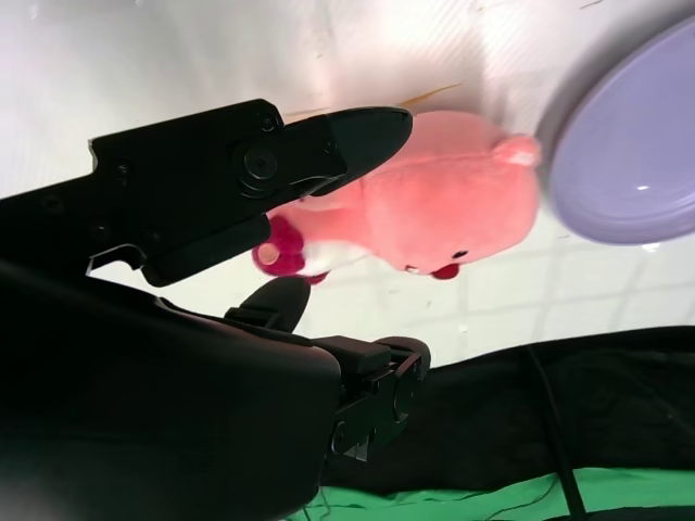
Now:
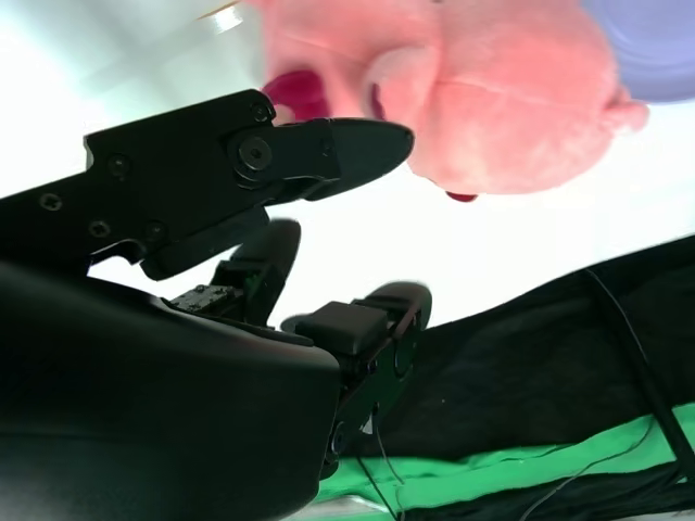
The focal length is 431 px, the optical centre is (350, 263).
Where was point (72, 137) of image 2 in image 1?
hidden
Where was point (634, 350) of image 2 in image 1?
[550, 414]
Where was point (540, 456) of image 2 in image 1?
[458, 499]
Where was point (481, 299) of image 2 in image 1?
[437, 357]
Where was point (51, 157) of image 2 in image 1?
hidden
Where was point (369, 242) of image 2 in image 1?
[358, 299]
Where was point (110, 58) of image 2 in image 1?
hidden
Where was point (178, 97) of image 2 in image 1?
hidden
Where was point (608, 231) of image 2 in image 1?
[549, 320]
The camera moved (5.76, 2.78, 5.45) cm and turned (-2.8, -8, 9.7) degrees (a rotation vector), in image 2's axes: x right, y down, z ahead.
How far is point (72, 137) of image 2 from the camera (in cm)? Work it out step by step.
In image 1: hidden, so can't triangulate
Depth by eye ≈ 28.6 cm
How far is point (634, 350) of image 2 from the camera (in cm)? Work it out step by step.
In image 1: (550, 414)
Lens distortion: small
Without the rotation = (550, 414) rotated by (2.8, 8, -9.7) degrees = (648, 359)
Shift in x = 648 - 634 = 14 px
Pixels from centre = 648 - 350 = 298 px
Depth = (focal length × move right - pixels from centre × move ahead) / shift = (431 × 5.76 - 298 × 5.45) / 14 = (2482.56 - 1624.1) / 14 = 858.46 / 14 = 61.3 cm
